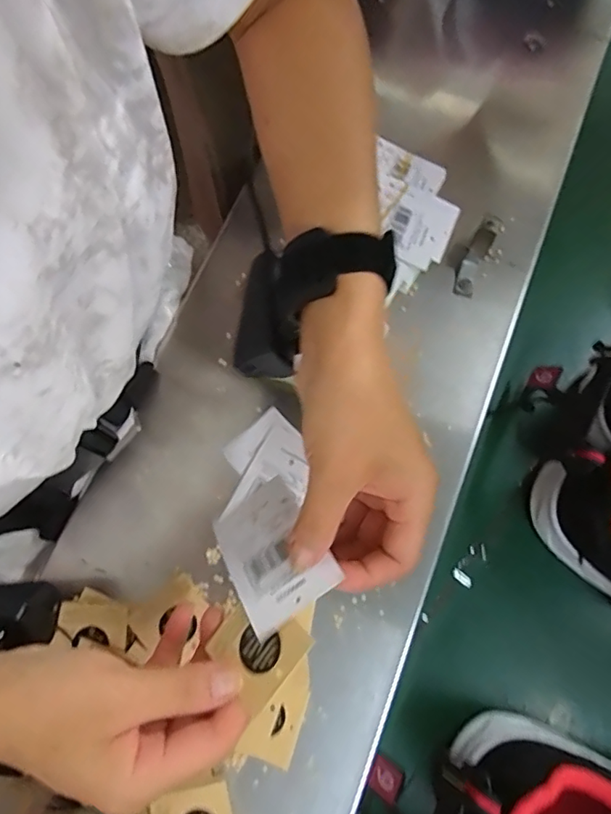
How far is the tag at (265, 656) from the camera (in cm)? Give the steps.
Endpoints: (311, 610), (250, 719)
Physical size ~ 5.8 cm
Size in the image = sqrt((311 - 250)**2 + (719 - 610)**2) = 125 px
Focal length ~ 530 px
Distance from the camera = focal length * physical size / size in the image = 530 * 5.8 / 125 = 24.6 cm
